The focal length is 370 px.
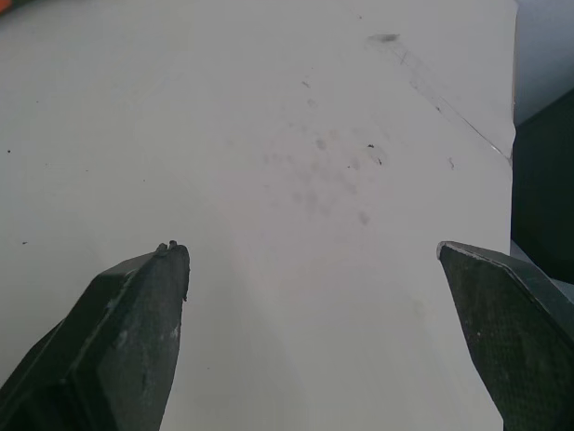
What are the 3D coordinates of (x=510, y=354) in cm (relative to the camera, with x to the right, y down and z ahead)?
(4.3, 2.7, 6.9)

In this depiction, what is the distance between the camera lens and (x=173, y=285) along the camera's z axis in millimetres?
89

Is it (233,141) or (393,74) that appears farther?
(393,74)

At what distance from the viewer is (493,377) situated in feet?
0.25

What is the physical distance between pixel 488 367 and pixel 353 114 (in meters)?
0.19

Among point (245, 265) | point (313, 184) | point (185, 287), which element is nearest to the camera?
point (185, 287)

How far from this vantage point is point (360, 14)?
0.30m

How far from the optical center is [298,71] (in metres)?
0.23

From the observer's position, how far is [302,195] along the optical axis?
0.614 feet

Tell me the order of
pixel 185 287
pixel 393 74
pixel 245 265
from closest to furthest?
pixel 185 287, pixel 245 265, pixel 393 74

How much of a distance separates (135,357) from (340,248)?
0.430 ft

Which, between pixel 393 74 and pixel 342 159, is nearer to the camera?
pixel 342 159

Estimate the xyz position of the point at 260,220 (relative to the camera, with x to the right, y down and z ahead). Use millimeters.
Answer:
(-12, 2, 167)

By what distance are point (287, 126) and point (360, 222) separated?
2.62 inches

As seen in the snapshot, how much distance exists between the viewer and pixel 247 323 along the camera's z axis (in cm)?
13.4

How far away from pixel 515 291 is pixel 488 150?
11.39 inches

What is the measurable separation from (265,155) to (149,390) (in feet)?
0.44

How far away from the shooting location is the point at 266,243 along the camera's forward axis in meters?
0.16

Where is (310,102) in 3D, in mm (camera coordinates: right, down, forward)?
(14, -68, 220)

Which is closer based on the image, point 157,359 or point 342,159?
point 157,359

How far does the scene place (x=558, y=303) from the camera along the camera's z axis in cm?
6.2

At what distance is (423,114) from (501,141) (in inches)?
4.19

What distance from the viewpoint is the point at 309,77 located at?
23.0 centimetres
